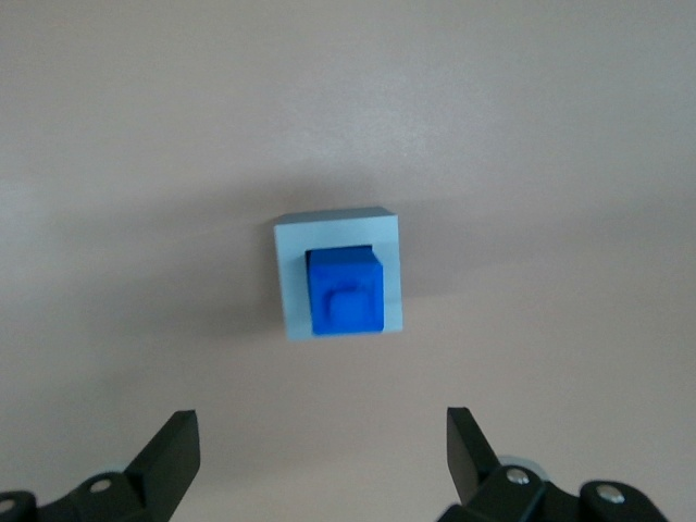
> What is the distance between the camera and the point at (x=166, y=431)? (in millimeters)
123 mm
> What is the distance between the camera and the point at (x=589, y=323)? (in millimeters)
431 mm
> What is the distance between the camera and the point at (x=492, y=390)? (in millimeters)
438 mm
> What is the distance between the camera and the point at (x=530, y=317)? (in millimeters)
423 mm
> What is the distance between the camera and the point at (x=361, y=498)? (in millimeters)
452 mm
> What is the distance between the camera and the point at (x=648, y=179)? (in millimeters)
401 mm
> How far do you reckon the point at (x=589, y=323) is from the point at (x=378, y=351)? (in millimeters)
221 mm
